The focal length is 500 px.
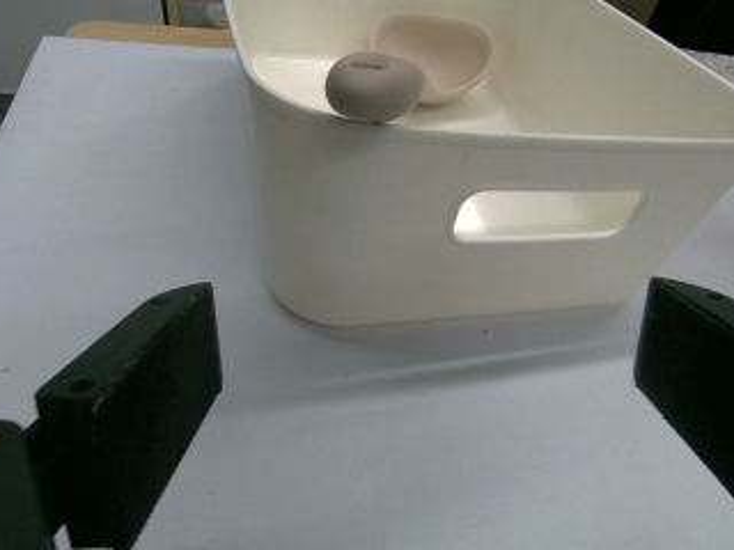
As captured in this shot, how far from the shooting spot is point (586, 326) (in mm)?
225

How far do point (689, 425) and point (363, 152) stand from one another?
0.318 feet

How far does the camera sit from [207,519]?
0.481ft

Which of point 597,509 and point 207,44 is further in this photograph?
point 207,44

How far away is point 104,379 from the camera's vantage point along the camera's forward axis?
0.216ft

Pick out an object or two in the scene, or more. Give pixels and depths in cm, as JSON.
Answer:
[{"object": "spoon", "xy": [430, 53], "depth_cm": 35.7}]

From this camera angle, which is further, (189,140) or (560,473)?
(189,140)

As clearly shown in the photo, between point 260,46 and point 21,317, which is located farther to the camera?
point 260,46

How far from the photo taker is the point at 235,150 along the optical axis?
283 millimetres

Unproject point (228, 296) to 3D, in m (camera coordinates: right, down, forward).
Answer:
(-0.058, 0.009, 0.208)

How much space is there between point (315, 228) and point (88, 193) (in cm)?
14.4

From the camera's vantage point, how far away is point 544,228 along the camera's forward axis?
0.887 feet

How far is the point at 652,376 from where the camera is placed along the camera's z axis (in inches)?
3.69

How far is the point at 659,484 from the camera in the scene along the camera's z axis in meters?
0.17

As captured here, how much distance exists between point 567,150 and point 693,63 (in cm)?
12.7

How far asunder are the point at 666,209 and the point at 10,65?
1.52 metres

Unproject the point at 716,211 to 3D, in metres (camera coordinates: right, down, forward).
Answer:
(0.226, -0.041, 0.315)

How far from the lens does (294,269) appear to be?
180 mm
